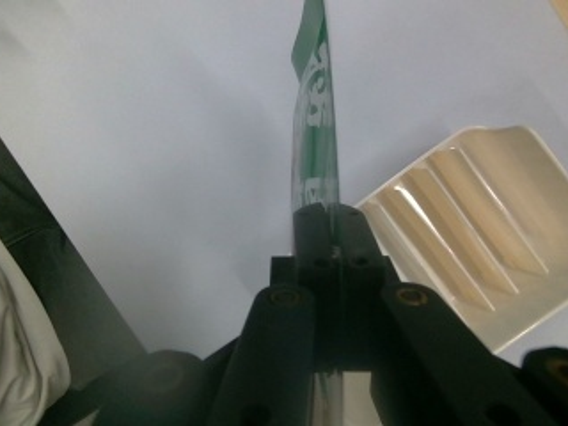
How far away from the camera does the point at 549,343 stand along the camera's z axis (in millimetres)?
362

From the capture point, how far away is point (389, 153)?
35.5cm

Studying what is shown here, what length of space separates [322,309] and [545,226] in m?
0.319

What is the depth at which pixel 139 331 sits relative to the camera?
1.257 feet

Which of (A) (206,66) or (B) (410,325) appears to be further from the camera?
(A) (206,66)

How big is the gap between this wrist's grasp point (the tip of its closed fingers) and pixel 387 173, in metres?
0.263

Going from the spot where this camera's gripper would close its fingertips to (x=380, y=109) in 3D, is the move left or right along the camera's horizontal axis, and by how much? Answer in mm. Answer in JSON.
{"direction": "right", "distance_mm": 78}

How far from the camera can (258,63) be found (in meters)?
0.355

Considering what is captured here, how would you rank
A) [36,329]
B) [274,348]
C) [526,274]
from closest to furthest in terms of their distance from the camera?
[274,348]
[526,274]
[36,329]

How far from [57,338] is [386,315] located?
53.5 centimetres

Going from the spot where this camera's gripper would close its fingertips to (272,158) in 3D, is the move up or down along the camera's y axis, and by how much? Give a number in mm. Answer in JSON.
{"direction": "up", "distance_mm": 57}

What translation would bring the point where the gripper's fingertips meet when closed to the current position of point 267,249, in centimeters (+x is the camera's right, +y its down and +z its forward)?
(-2.7, 2.8, 25.5)

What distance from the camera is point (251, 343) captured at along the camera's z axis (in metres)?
0.062

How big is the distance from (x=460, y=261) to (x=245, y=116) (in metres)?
0.237

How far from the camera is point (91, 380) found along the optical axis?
1.811ft

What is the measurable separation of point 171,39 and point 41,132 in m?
0.155

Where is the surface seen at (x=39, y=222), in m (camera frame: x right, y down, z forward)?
(-0.320, 0.013, 0.511)

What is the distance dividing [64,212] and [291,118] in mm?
239

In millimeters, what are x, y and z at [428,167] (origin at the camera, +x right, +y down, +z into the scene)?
(124, -39, 328)

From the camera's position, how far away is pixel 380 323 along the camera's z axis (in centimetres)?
7.6

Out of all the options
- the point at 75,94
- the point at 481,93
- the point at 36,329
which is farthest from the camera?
the point at 36,329

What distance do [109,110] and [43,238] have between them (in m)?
0.239

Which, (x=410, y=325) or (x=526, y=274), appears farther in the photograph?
(x=526, y=274)

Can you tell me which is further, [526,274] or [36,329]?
[36,329]

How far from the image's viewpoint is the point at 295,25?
350mm

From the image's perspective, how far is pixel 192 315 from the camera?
0.378 m

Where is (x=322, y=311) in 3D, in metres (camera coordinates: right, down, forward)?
(0.008, 0.022, 0.084)
